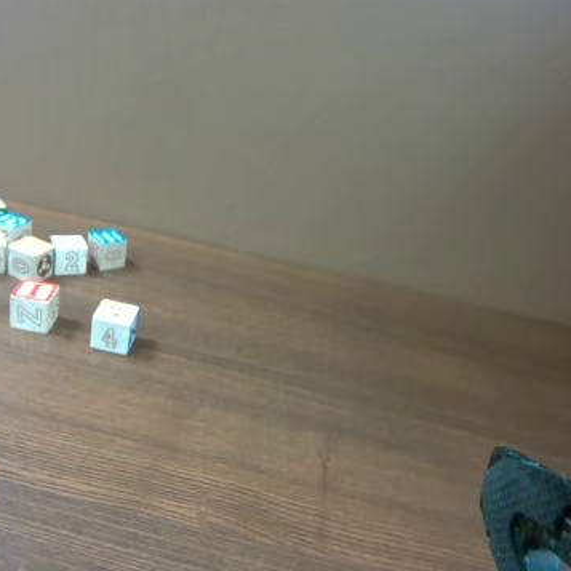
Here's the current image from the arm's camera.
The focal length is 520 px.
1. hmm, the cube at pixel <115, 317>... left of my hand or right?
left
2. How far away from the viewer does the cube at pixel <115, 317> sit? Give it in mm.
around 398 mm
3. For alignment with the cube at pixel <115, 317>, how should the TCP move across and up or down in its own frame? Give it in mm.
92 mm to the left, 119 mm down
